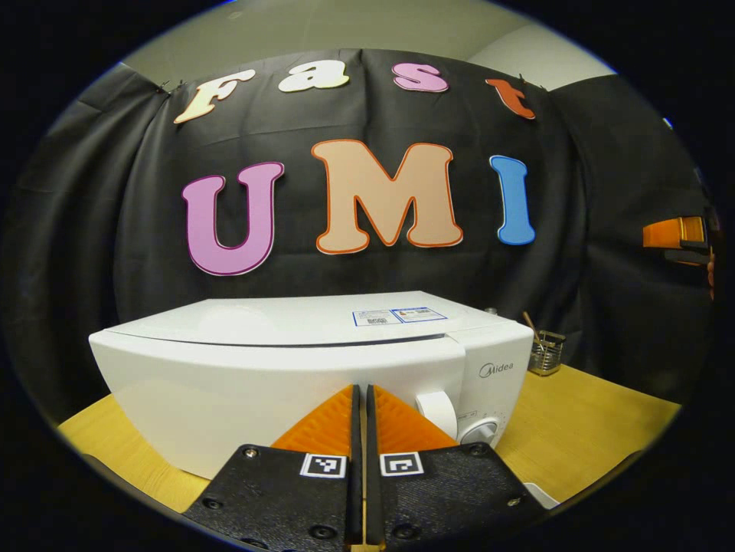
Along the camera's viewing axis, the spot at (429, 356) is 13.6 centimetres out.
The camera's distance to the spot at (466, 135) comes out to 52.1 centimetres.
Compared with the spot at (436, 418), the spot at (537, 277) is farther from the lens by 47.0 centimetres.
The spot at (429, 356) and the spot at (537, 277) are 64.1 centimetres apart.
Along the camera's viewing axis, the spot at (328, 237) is 49.9 centimetres out.
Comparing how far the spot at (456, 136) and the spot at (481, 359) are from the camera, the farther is the spot at (456, 136).
